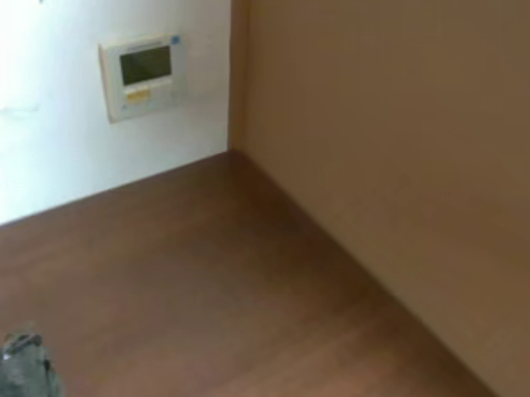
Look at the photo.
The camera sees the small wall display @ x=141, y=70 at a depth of 82 centimetres.
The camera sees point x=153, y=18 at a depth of 79 centimetres.
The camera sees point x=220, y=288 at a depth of 78 centimetres.
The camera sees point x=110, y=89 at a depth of 81 centimetres.
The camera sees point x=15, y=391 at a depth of 9 centimetres.
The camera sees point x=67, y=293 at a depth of 77 centimetres.
